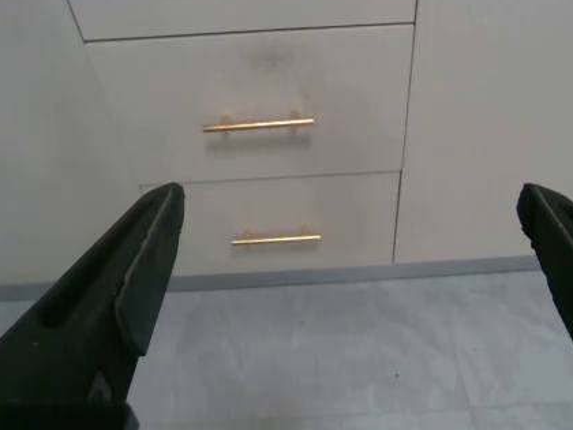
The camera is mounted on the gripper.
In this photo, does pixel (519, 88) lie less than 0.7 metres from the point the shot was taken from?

Yep.

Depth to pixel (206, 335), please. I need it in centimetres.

81.9 centimetres.

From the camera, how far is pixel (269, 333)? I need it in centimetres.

80.3 centimetres.

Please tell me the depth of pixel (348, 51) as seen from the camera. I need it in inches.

21.6 inches.

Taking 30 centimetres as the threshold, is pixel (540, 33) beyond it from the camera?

Yep.

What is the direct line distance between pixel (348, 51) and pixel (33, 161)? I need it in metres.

0.479 metres.

